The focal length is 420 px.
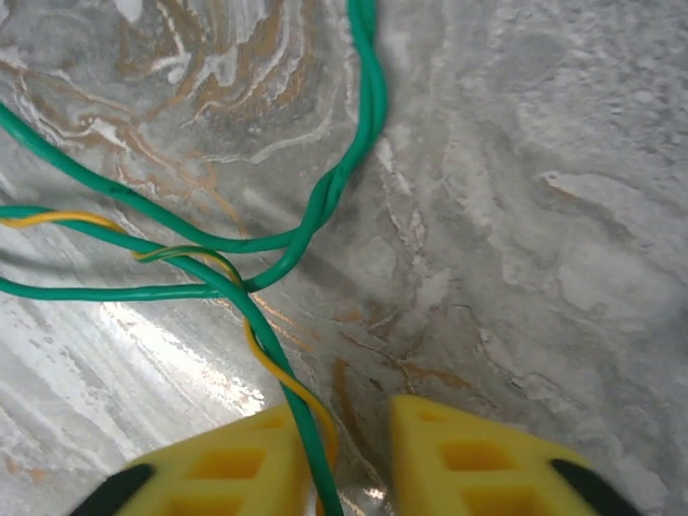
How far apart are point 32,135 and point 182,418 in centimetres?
7.8

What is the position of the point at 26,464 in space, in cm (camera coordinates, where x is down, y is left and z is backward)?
(5.4, 8.3, -10.9)

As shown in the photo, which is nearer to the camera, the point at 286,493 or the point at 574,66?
the point at 286,493

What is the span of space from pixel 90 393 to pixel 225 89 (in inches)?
3.23

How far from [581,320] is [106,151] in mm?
114

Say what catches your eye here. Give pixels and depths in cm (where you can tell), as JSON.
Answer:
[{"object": "cables", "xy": [326, 201]}, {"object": "table", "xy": [559, 215], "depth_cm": 8.7}]

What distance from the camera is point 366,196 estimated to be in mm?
92

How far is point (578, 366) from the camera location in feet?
0.29

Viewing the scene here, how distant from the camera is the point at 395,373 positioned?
0.09m

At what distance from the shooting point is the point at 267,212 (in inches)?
3.76

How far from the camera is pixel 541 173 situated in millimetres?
87

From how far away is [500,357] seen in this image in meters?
0.09

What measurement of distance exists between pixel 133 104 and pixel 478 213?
83 millimetres

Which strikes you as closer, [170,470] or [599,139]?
[170,470]

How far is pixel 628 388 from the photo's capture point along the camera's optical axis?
87 millimetres

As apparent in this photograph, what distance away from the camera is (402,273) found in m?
0.09

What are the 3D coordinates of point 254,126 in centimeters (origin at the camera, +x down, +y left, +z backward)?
(-3.0, 2.1, -9.5)

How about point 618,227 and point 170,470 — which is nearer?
point 170,470
